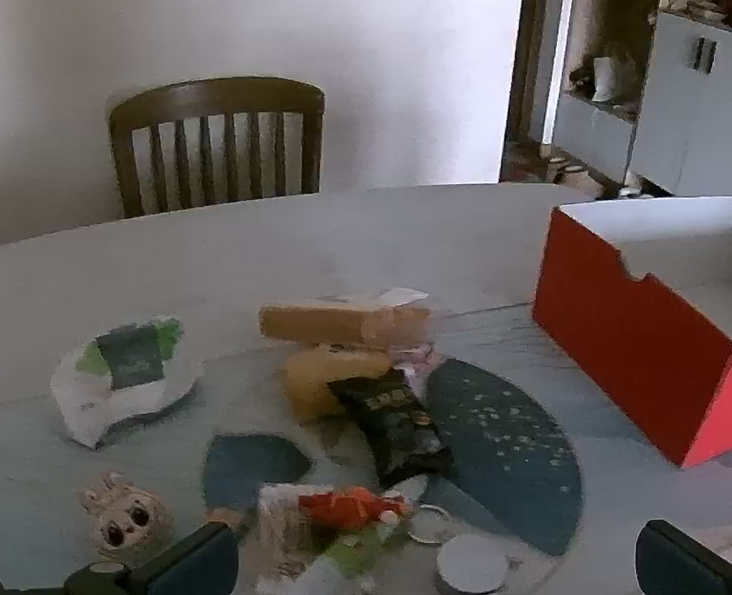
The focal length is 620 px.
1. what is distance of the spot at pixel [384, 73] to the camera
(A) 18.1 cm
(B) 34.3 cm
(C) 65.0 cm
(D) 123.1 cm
(D) 123.1 cm
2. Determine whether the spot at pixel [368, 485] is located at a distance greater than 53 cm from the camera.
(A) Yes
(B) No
(B) No
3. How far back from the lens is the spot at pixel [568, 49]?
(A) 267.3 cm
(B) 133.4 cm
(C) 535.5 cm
(A) 267.3 cm
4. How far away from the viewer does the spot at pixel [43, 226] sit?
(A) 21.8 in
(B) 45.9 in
(B) 45.9 in
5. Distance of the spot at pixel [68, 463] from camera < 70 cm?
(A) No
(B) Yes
(B) Yes
